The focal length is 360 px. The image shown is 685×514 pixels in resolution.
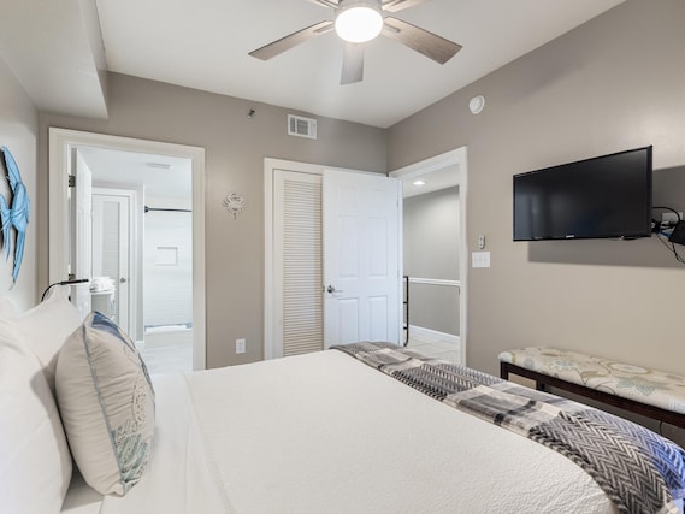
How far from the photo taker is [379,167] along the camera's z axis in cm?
402

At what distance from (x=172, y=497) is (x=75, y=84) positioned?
8.08 feet

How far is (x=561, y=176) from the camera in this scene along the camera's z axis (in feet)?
7.49

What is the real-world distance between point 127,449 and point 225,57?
259cm

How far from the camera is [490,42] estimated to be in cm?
246

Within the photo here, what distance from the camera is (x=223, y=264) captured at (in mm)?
3132

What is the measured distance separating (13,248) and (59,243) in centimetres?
66

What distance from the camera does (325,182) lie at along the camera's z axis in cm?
347

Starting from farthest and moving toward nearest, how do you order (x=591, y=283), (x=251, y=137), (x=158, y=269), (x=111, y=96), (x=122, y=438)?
1. (x=158, y=269)
2. (x=251, y=137)
3. (x=111, y=96)
4. (x=591, y=283)
5. (x=122, y=438)

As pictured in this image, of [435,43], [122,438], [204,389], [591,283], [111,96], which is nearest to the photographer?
[122,438]

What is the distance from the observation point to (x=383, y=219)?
380cm

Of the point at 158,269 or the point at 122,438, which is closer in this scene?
the point at 122,438

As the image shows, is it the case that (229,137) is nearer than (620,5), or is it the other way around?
(620,5)

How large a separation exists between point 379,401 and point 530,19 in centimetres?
240

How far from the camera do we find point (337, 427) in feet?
3.93

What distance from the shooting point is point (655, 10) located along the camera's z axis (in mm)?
1963

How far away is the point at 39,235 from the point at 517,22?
11.5 ft

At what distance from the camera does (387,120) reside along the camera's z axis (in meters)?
3.84

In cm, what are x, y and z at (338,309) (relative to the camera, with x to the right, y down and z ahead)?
(-4, 52, 351)

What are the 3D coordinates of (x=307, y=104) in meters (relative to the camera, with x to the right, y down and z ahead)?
(-0.33, -1.43, 3.38)

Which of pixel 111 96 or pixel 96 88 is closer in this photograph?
pixel 96 88

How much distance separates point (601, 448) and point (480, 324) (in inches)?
77.1

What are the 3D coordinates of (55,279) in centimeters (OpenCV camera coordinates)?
(-207, 16, 258)
